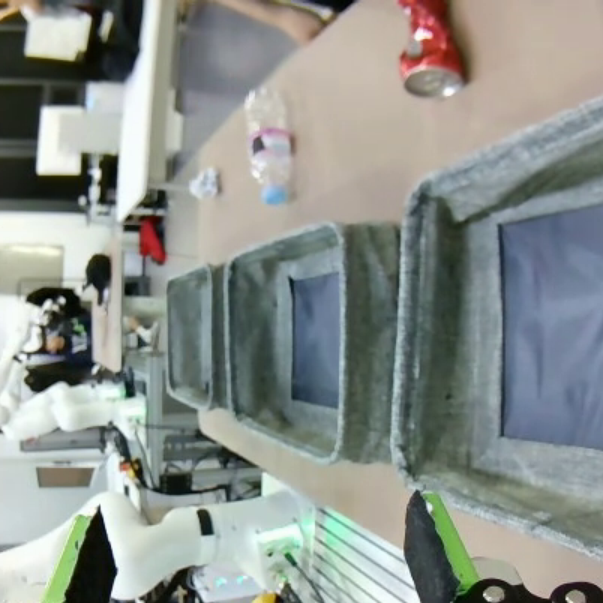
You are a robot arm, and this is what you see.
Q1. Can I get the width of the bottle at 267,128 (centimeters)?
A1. Approx. 5.7 centimeters

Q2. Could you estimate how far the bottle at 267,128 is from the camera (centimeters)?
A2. Approx. 68.6 centimeters

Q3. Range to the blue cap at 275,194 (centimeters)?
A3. Approx. 69.3 centimeters

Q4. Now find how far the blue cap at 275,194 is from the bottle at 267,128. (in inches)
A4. Approx. 3.7 inches

